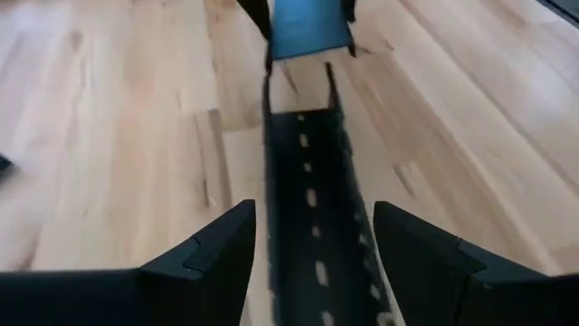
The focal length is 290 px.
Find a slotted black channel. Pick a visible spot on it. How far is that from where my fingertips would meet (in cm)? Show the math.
Where the fingertips would meet: pixel (318, 217), depth ≈ 11.0 cm
Slotted black channel: pixel (327, 284), depth ≈ 16.8 cm
Ahead = object depth − fingertip depth = 16.8 − 11.0 = 5.8 cm
Right of the fingertips ≈ 1.0 cm
Down from the fingertips ≈ 4.9 cm
Straight-line distance = √(ahead² + right² + down²) = √(5.8² + 1.0² + 4.9²) = 7.7 cm
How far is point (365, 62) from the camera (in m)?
0.28
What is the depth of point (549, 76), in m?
0.25
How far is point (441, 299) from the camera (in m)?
0.07
